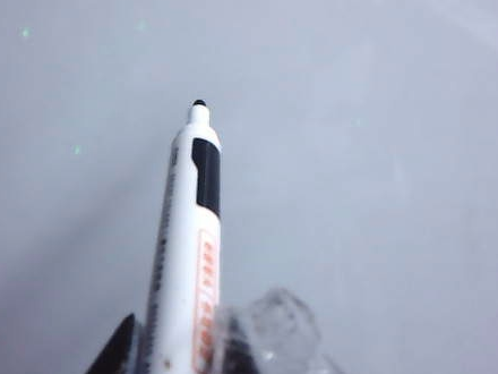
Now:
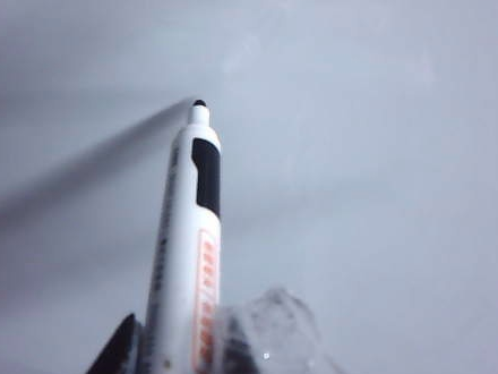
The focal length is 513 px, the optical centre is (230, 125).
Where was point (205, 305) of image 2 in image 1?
moved
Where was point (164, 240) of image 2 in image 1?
on the gripper
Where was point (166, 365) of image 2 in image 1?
moved
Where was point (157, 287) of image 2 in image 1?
on the gripper
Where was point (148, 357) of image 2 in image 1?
on the gripper
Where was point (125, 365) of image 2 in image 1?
on the gripper
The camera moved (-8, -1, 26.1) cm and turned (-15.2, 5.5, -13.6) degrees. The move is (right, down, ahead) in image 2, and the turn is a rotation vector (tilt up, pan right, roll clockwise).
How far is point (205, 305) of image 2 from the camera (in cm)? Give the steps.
Same point in image 1: it moved, so can't triangulate
Depth ≈ 10.1 cm
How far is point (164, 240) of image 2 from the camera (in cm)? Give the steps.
Same point in image 1: it moves with the camera, so can't triangulate
Depth ≈ 11.7 cm
